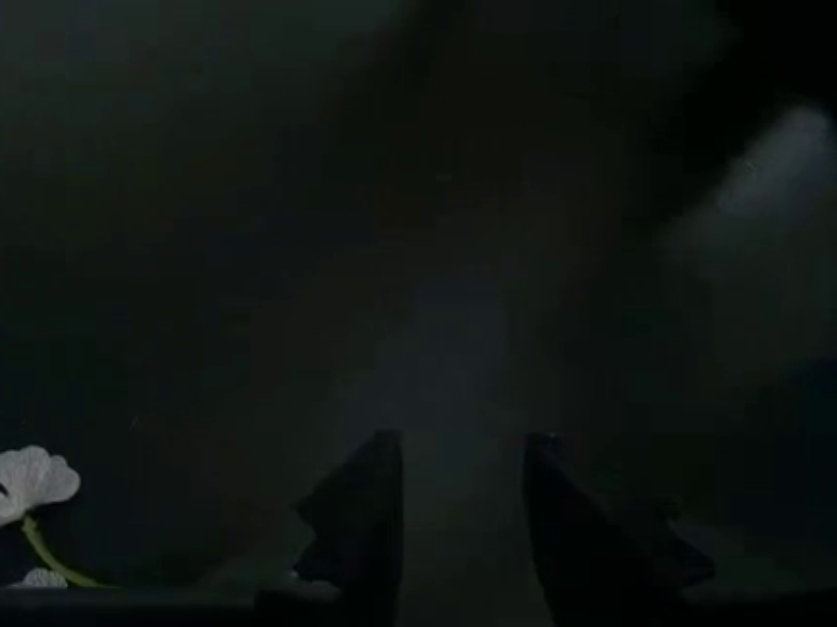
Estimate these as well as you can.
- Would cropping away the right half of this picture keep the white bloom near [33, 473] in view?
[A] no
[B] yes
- B
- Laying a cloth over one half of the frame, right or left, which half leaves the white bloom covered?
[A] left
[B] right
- A
